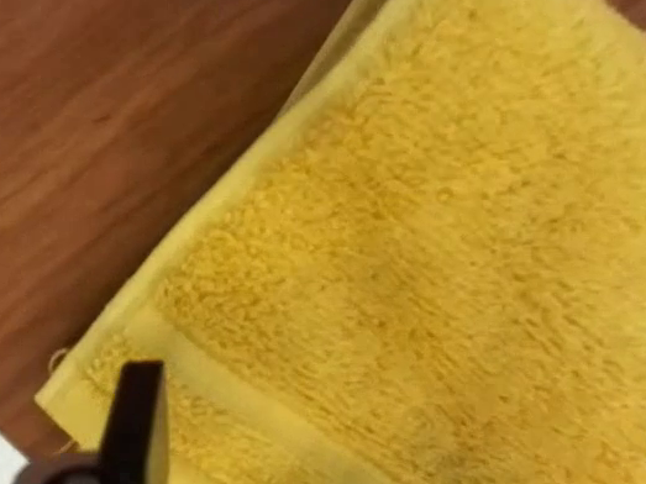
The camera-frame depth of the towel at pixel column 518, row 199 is 21.0 centimetres.
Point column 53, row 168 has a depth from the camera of 20.5 centimetres.
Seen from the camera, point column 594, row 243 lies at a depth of 21.5 centimetres.
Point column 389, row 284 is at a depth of 21.4 centimetres.
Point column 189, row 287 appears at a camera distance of 20.9 centimetres.
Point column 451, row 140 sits 20.3 centimetres from the camera.
